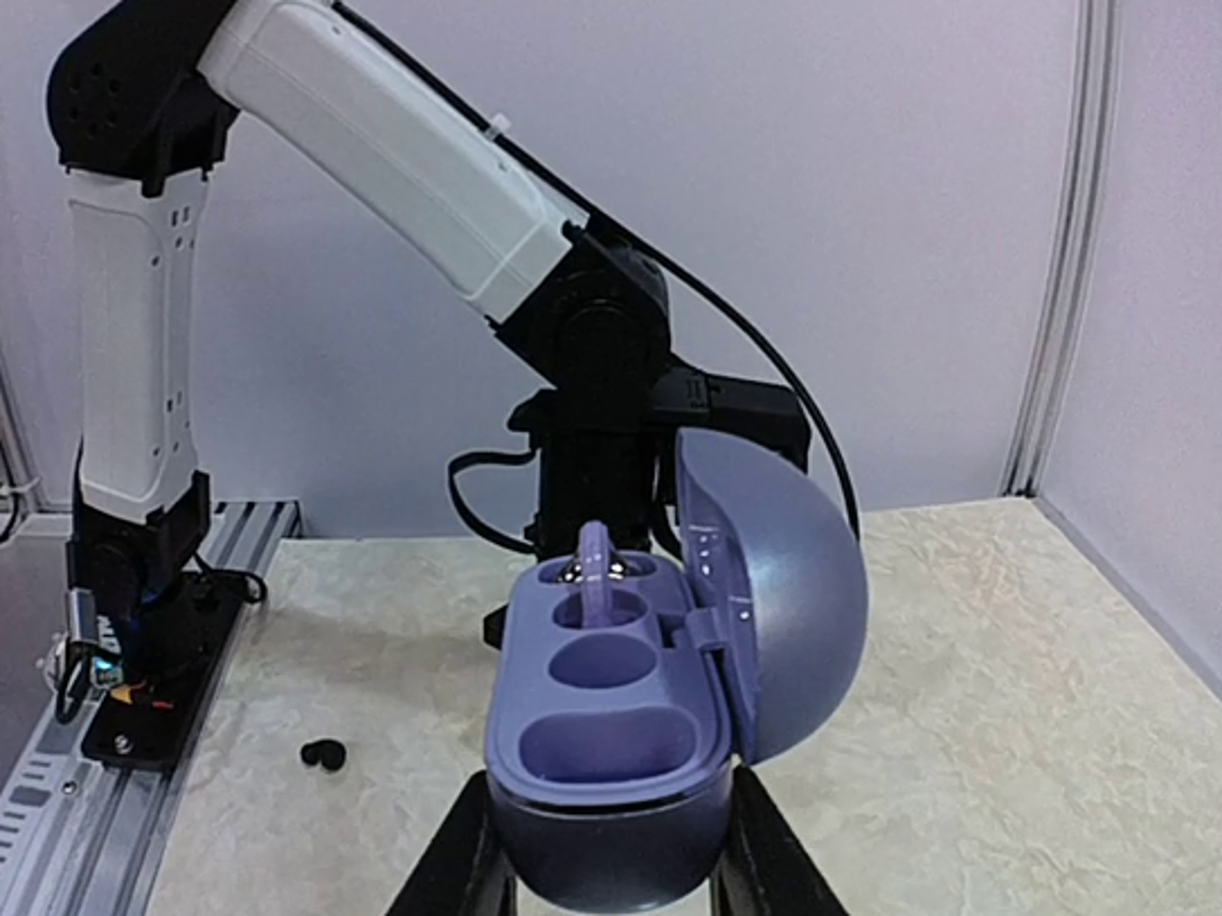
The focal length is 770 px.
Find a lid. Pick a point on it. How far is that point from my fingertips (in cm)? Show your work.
Where the fingertips would meet: pixel (611, 804), depth ≈ 9.3 cm
Lid: pixel (770, 548), depth ≈ 9.0 cm
Forward = object depth - fingertip depth = 9.0 - 9.3 = -0.3 cm
Right of the fingertips ≈ 1.9 cm
Down from the fingertips ≈ -3.6 cm
Straight-line distance = √(forward² + right² + down²) = √((-0.3)² + 1.9² + (-3.6)²) = 4.1 cm
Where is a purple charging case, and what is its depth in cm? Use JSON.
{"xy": [651, 671], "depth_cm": 9.0}
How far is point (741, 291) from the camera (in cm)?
63.1
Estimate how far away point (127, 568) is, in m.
0.382
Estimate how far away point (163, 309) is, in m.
0.336
